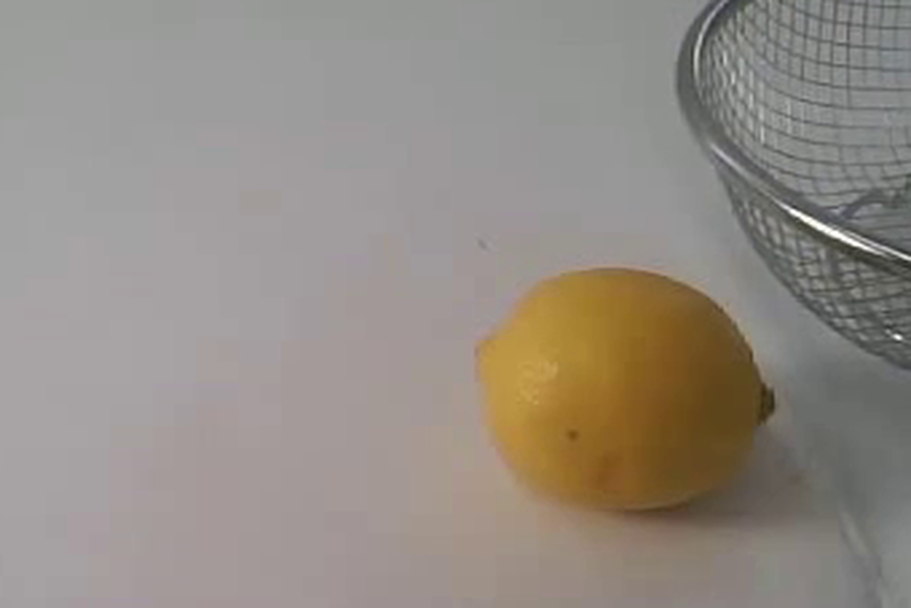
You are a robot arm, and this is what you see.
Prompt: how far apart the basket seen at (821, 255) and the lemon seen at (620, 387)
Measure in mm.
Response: 66mm

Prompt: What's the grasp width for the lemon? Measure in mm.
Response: 63mm

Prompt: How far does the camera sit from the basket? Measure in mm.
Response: 304mm

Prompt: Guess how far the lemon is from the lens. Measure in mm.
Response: 279mm

